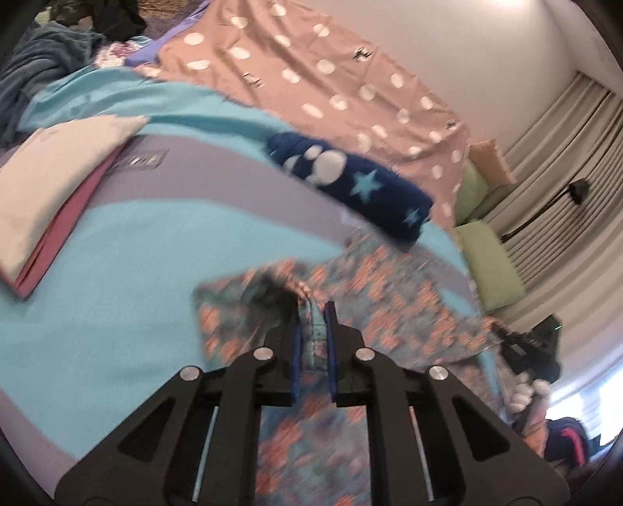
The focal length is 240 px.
Question: the depth at the pink dotted sheet at x=312, y=70 (inches)? Answer in JSON.
Answer: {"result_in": 27.4}

Question: Estimate how far the pink dotted sheet at x=312, y=70 lies from the floral garment at x=389, y=308 in the physical scene. [inches] Answer in JSON.
Answer: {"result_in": 32.9}

Question: Given the floral garment at x=389, y=308 and the rolled navy fleece at x=351, y=187, return the one closer to the camera. Answer in JSON.
Answer: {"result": "floral garment"}

Question: For my depth test, please say which of the spot at x=383, y=299 and the spot at x=248, y=46 is the farther object. Answer in JSON.
Answer: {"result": "spot at x=248, y=46"}

Question: Between the spot at x=248, y=46 and the spot at x=447, y=288, how far is it (inches)? Answer in JSON.
Answer: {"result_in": 37.6}

Question: Checking: how far is the spot at x=447, y=288 from my camera right now (inches)? Answer in JSON.
Answer: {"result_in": 17.6}

